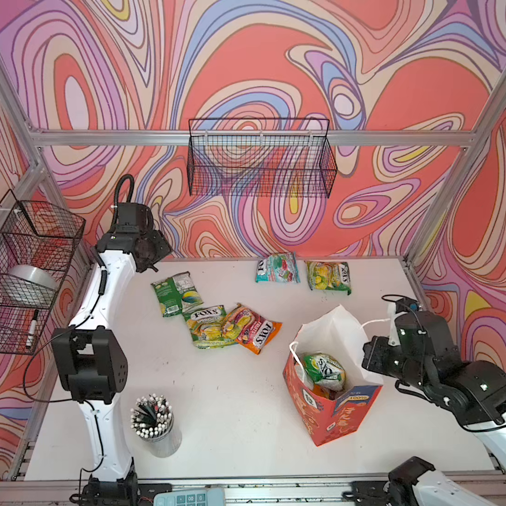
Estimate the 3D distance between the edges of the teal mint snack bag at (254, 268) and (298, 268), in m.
0.156
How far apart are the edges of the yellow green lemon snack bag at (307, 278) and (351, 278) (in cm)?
14.8
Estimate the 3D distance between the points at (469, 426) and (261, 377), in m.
0.549
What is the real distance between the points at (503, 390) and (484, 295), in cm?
57.6
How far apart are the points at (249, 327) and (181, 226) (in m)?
0.440
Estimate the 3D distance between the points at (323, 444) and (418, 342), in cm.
43.4
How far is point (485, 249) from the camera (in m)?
0.907
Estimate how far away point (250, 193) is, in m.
1.096
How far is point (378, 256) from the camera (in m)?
1.284
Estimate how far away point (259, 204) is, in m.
1.115
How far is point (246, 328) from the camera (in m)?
0.996
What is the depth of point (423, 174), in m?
1.035
